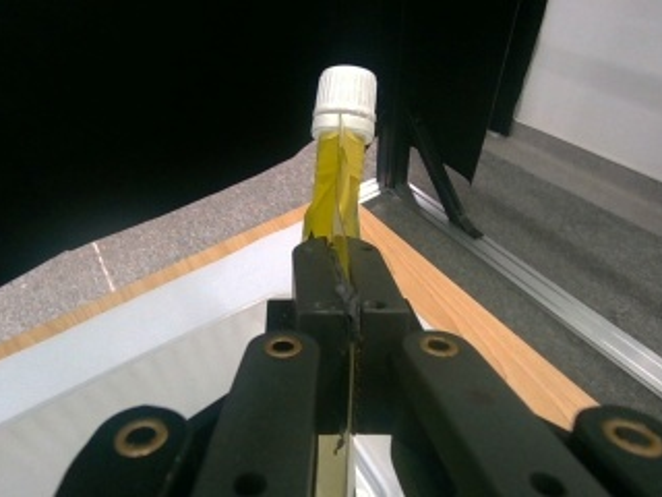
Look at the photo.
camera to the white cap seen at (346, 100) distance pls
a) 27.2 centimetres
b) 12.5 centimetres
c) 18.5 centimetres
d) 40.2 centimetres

b)

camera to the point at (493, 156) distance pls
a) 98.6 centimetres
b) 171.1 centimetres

b)

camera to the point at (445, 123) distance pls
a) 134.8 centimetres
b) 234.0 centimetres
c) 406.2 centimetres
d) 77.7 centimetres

a)

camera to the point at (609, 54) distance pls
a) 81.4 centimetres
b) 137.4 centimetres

b)

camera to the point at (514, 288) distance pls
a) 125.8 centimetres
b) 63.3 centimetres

a)

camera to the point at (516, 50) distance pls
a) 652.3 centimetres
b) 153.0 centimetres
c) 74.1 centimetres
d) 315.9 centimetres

b)

